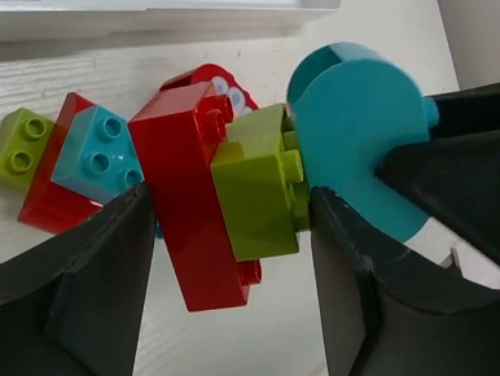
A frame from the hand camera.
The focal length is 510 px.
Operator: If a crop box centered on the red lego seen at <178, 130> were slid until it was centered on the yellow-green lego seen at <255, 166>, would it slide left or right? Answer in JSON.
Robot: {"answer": "right"}
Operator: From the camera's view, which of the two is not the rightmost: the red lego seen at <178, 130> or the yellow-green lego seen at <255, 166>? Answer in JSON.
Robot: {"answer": "the red lego"}
